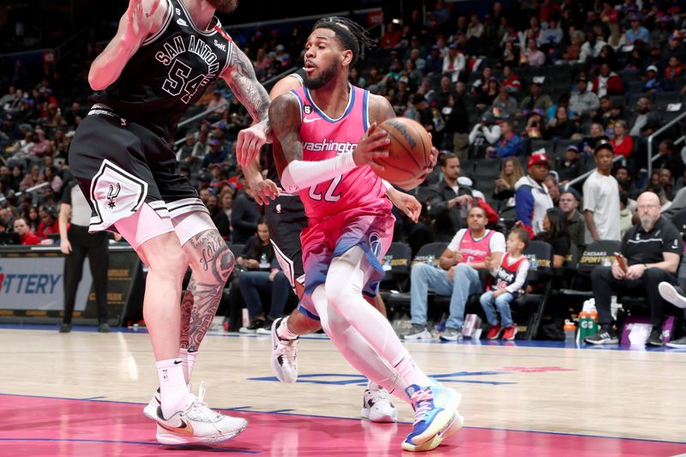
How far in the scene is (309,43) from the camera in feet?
13.5

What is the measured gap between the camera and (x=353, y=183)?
404cm

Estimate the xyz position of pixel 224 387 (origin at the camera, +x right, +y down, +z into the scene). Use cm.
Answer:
(-70, 93, 533)

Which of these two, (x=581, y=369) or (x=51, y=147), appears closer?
(x=581, y=369)

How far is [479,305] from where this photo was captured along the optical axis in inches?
391

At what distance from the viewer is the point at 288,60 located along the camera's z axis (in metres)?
21.7

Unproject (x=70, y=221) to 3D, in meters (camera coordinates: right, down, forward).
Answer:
(-3.20, -0.08, 10.70)

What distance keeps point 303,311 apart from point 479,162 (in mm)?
10013

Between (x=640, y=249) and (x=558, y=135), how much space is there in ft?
17.2

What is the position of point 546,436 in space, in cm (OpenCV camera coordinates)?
(79, 81, 354)

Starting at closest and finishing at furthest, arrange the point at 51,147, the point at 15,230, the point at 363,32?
the point at 363,32 < the point at 15,230 < the point at 51,147

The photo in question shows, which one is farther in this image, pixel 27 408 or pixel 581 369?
pixel 581 369

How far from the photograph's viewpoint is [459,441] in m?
3.51

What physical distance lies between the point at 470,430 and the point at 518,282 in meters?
5.81

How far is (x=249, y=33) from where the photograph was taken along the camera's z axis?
25.2m

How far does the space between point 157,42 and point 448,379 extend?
297 cm

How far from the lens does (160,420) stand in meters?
3.41

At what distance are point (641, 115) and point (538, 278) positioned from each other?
4813mm

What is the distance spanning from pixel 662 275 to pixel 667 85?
6.31 meters

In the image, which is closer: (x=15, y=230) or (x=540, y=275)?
(x=540, y=275)

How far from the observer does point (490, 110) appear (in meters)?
15.3

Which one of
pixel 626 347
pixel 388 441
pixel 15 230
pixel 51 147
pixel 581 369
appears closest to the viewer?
pixel 388 441

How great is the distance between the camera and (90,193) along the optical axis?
3.71 m
